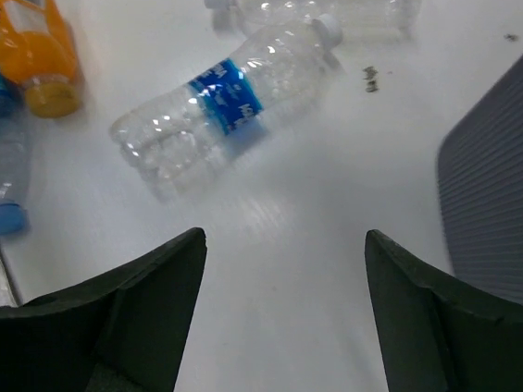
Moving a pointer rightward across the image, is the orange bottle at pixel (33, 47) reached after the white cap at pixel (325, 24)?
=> no
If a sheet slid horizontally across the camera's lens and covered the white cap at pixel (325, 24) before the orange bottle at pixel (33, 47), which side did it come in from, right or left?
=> right
